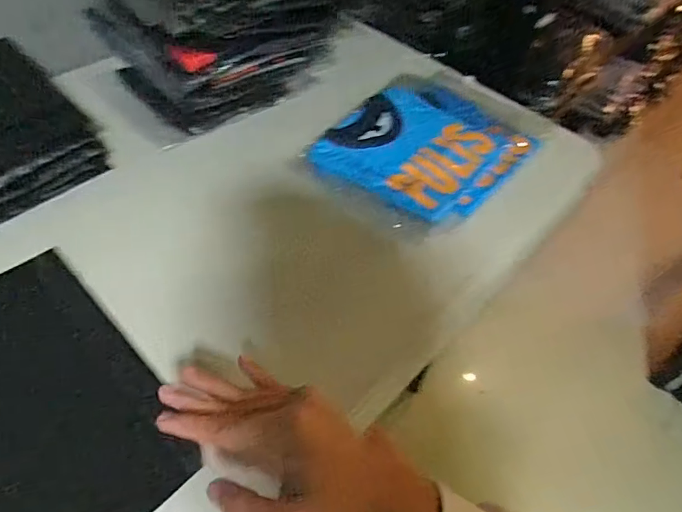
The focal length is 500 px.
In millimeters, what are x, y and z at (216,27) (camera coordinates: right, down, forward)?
(-140, -256, 562)

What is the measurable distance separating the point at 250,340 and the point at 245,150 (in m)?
0.248

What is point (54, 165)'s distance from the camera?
0.533m

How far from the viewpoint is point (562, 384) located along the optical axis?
3.499 feet

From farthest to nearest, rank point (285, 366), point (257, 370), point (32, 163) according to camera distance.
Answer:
point (32, 163) > point (285, 366) > point (257, 370)

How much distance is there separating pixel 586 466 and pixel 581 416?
116 mm

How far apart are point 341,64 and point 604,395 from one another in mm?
796

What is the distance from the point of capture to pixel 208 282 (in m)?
0.500

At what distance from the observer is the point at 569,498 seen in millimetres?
1105

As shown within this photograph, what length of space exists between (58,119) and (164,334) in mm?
279

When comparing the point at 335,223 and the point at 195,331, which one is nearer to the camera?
the point at 195,331

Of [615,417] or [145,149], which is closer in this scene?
[145,149]

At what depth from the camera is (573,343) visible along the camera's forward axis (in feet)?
3.314

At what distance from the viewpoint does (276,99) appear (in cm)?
69.0

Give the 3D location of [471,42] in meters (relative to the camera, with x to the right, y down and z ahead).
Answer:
(0.232, -0.378, 0.891)

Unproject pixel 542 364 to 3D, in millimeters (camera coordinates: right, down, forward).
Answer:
(442, 238, 1100)

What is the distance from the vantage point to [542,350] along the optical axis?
42.82 inches

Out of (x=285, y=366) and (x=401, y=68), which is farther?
(x=401, y=68)

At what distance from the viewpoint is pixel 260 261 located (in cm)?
51.8

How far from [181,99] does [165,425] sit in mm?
415

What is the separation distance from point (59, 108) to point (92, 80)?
5.18 inches

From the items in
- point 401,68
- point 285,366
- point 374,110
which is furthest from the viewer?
point 401,68

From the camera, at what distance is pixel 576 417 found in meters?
1.054
